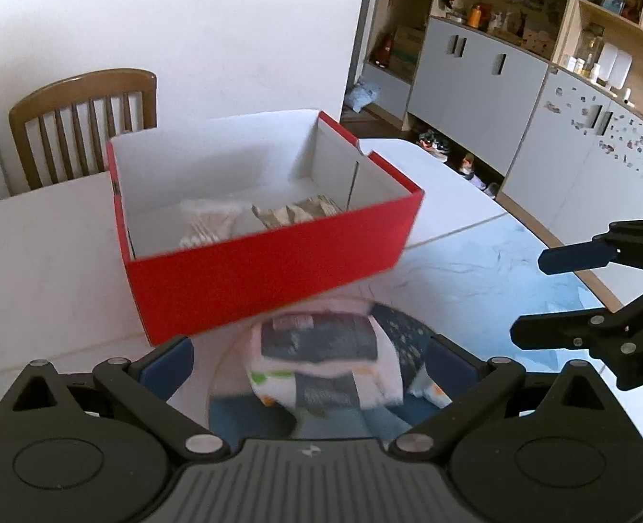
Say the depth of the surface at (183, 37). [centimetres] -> 88.9 centimetres
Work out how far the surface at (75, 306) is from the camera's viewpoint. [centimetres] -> 30.7 centimetres
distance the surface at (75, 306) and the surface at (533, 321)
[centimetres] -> 38.9 centimetres
